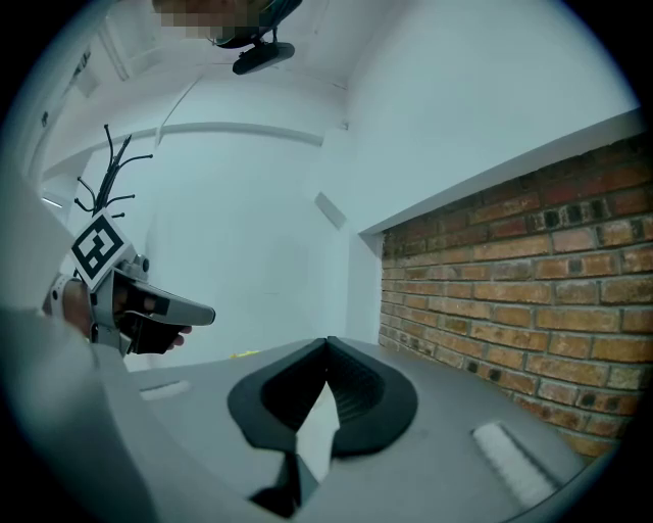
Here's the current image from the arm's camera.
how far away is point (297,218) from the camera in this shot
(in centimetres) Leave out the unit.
88.5

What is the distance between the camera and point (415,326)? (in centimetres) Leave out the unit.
56.3

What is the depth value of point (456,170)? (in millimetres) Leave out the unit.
302

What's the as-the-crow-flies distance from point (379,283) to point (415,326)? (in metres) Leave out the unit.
0.314

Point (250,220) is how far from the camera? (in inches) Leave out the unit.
31.5

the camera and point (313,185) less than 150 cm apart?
Yes

